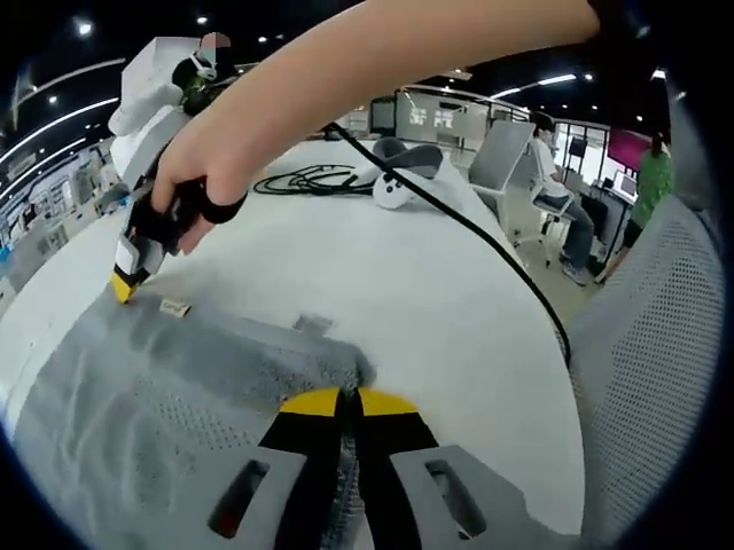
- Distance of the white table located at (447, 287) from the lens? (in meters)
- 0.200 meters
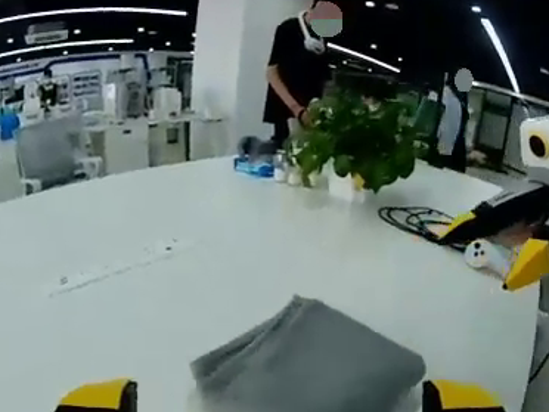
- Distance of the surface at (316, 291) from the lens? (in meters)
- 0.454 meters
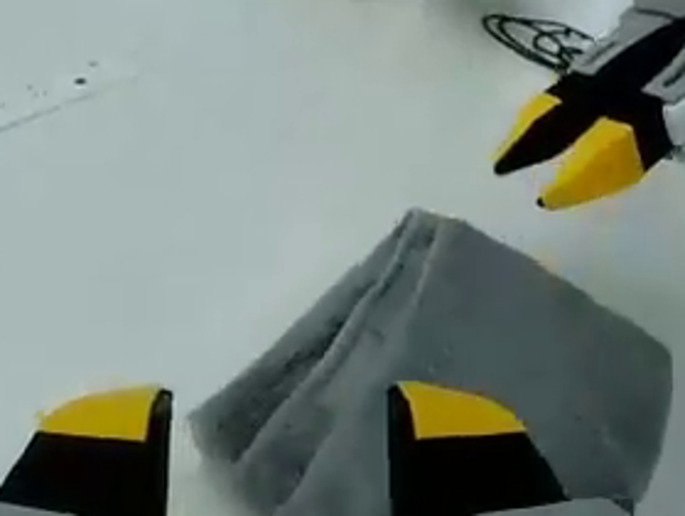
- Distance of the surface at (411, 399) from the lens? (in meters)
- 0.108 meters
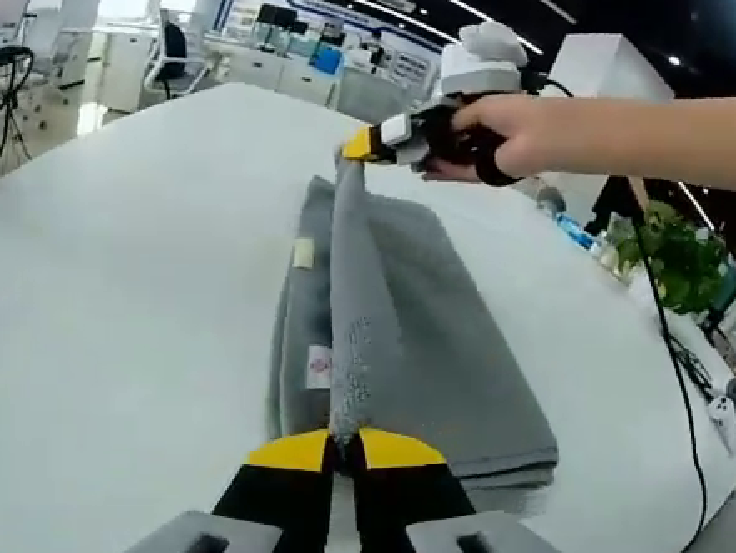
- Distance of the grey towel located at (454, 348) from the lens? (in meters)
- 0.253 meters
